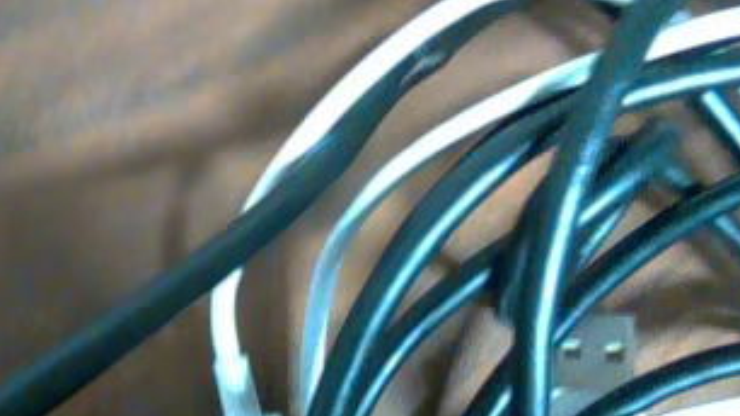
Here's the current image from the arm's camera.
- measured depth of the point at 274,61 (cm): 12
- true distance the point at 330,192 to the point at 76,269 (cm): 4
- the point at 472,156 observed depth (cm): 10
- measured depth of the point at 380,397 (cm): 11
- nearest pick (the point at 1,298, the point at 330,192): point at 1,298
- the point at 76,269 distance from viewpoint (cm): 10
